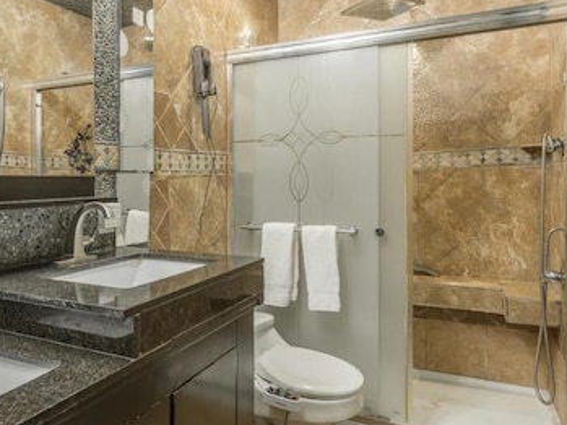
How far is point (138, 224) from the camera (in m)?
1.883
